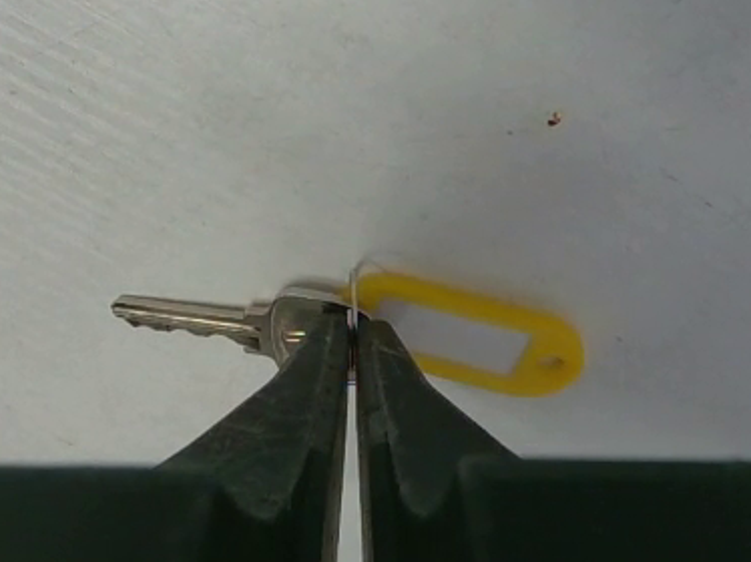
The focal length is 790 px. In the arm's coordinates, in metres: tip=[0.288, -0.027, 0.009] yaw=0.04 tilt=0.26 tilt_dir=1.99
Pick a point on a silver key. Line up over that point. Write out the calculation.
Silver key: pixel (272, 328)
Spot straight below the gripper: (355, 314)
Error right in the image ≈ -0.016 m
Error up in the image ≈ -0.003 m
Image right, in the arm's axes = (cos(yaw), sin(yaw)) = (cos(0.04), sin(0.04)) = (0.999, 0.040)
Image up, in the arm's axes = (-sin(yaw), cos(yaw)) = (-0.040, 0.999)
Move = error right * image right + error up * image up = -0.016 * (0.999, 0.040) + (-0.003) * (-0.040, 0.999) = (-0.016, -0.004) m
Target = tip + move = (0.288, -0.027) + (-0.016, -0.004) = (0.272, -0.031) m
Length of the move = sqrt((-0.016)^2 + (-0.004)^2) = 0.016 m
Lined up already (within 0.02 m)? 0.016 < 0.02, so yes
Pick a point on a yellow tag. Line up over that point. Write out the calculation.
Yellow tag: pixel (553, 358)
Spot straight below the gripper: (355, 314)
Error right in the image ≈ 0.039 m
Error up in the image ≈ -0.007 m
Image right, in the arm's axes = (cos(yaw), sin(yaw)) = (cos(0.04), sin(0.04)) = (0.999, 0.040)
Image up, in the arm's axes = (-sin(yaw), cos(yaw)) = (-0.040, 0.999)
Move = error right * image right + error up * image up = 0.039 * (0.999, 0.040) + (-0.007) * (-0.040, 0.999) = (0.039, -0.005) m
Target = tip + move = (0.288, -0.027) + (0.039, -0.005) = (0.327, -0.032) m
Length of the move = sqrt(0.039^2 + (-0.005)^2) = 0.039 m
Lined up already (within 0.02 m)? 0.039 >= 0.02, so no
